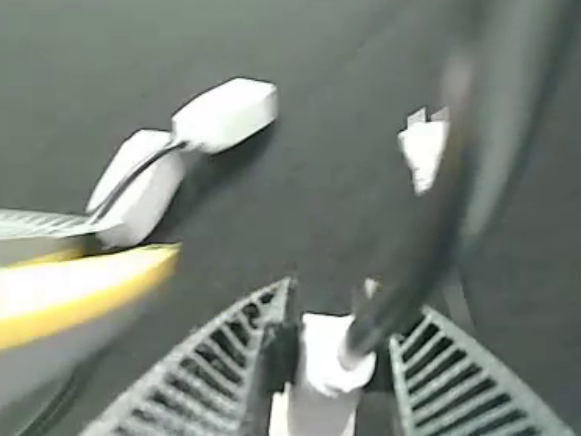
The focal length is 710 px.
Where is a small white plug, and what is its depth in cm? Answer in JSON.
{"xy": [228, 114], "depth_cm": 36.6}
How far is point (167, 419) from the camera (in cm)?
9.1
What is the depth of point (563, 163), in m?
0.316
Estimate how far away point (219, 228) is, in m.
0.335
